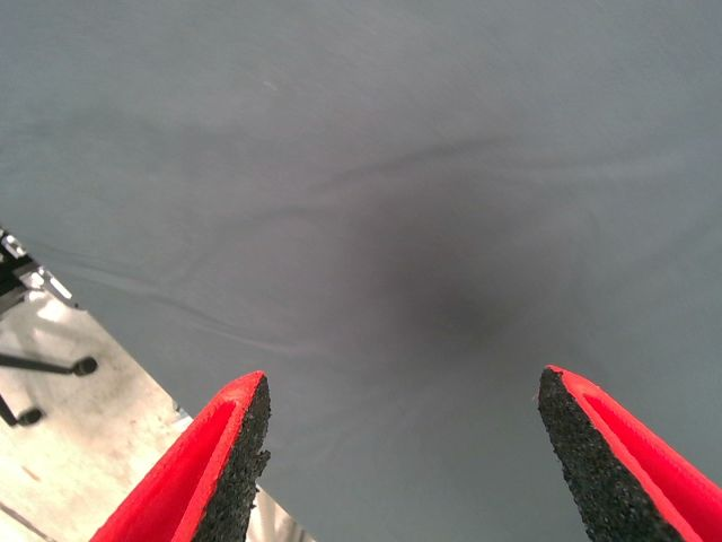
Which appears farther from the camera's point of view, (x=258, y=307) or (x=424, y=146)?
(x=258, y=307)

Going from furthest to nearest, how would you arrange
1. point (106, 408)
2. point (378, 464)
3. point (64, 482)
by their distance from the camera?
point (64, 482), point (106, 408), point (378, 464)

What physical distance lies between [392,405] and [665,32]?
0.835ft

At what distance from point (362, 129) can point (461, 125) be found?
0.05m

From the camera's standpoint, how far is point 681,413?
0.926 feet

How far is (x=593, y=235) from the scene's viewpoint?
0.24m

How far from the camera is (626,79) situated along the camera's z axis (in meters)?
0.20

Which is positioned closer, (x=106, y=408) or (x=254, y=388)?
(x=254, y=388)

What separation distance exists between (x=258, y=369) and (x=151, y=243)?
0.11 m

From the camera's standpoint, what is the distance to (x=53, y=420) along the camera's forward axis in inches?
68.51

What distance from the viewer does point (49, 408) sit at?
1713 millimetres

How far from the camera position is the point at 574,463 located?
8.3 cm

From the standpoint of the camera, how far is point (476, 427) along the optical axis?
0.30 meters

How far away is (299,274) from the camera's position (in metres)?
0.26

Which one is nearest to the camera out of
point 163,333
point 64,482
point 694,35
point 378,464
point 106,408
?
point 694,35

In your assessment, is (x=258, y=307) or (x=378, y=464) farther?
(x=378, y=464)

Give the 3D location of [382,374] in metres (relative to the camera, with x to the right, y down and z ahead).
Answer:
(0.012, 0.063, 0.291)

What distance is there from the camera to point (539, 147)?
219mm

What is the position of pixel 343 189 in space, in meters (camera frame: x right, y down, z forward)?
(-0.012, -0.049, 0.238)

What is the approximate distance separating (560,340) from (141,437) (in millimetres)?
1893

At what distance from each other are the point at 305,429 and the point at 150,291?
14.5cm

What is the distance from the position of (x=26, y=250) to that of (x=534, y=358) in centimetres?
33.1

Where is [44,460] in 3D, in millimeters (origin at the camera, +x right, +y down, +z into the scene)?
(-1382, 780, 1853)
